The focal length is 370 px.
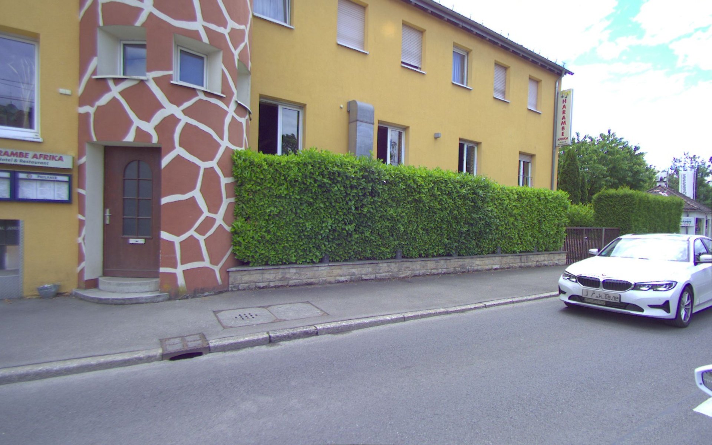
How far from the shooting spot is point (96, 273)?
625 centimetres

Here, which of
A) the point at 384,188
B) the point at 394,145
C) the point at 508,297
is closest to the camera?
the point at 508,297

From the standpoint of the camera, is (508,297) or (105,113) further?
(508,297)

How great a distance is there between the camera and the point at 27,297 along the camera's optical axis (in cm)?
573

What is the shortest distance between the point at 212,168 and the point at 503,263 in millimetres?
8824

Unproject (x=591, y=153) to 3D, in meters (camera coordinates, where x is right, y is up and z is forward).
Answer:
(14.34, 4.25, 22.47)

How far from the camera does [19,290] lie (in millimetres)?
5723

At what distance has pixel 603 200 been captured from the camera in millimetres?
16694

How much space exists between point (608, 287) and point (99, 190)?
30.1ft

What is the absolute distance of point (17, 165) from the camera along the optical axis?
18.7 ft

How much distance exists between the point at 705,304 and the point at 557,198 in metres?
6.12

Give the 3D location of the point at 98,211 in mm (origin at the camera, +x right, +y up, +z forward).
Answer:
(-4453, 223, 6256)

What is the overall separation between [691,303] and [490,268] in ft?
15.7

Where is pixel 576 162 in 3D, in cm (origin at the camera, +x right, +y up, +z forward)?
(1358, 377, 2279)

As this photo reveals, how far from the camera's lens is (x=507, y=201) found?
11.3 metres

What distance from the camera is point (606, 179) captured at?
22.6 meters

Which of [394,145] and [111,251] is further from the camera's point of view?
[394,145]

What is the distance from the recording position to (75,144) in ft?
19.5

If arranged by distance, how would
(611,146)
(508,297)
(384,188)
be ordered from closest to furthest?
(508,297)
(384,188)
(611,146)

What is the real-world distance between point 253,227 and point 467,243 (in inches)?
238

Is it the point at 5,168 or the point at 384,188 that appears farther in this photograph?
the point at 384,188

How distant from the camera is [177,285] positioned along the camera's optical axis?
6083mm

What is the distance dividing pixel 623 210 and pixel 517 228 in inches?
313
